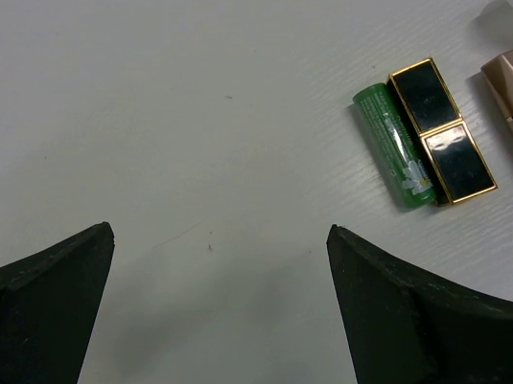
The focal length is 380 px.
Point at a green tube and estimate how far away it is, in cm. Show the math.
Location: (410, 181)
Opposite edges: (367, 88), (421, 205)
Span in pixels = sqrt((421 - 367)**2 + (205 - 88)**2) = 129 px
Real span ~ 6.7 cm
Depth = focal length * real span / span in pixels = 380 * 6.7 / 129 = 19.7 cm
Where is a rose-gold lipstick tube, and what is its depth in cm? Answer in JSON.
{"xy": [511, 76], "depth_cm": 18.5}
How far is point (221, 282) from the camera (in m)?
0.224
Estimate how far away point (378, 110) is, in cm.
19.8
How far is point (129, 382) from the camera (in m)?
0.230
